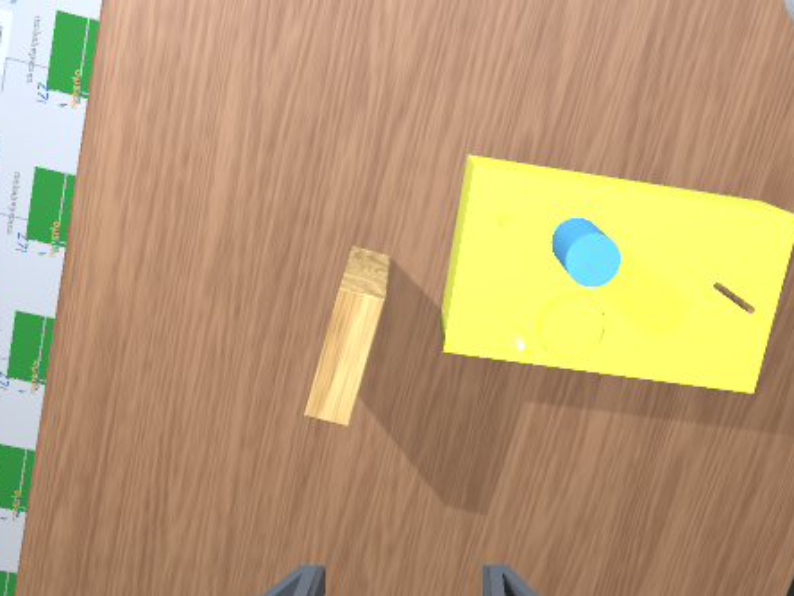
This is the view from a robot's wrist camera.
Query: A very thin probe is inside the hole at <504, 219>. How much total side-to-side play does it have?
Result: 0.9 cm
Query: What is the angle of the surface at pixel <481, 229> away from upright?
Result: 90°
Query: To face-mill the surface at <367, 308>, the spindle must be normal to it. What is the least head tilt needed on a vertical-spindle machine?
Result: 0°
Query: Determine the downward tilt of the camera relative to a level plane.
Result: 74°
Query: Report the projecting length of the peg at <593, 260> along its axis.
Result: 4.5 cm
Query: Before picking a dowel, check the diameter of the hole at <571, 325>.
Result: 4.2 cm
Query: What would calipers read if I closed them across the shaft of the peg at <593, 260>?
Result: 3.0 cm
